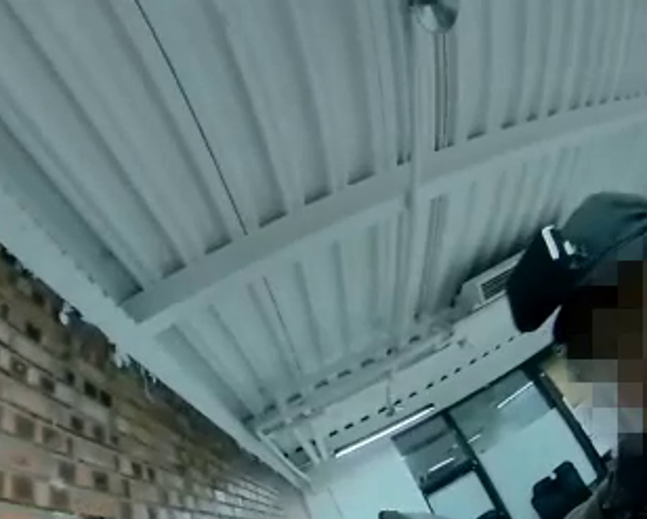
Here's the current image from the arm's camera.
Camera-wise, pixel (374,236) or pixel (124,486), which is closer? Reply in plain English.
Out of pixel (374,236) and pixel (124,486), closest to the camera is pixel (124,486).
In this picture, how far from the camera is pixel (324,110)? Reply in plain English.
The camera depth at pixel (324,110) is 129 cm.
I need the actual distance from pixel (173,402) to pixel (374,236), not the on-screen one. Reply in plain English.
Going straight from pixel (173,402) to pixel (374,236) covers 135 cm.
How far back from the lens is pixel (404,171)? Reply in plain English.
The camera depth at pixel (404,171) is 160 cm.
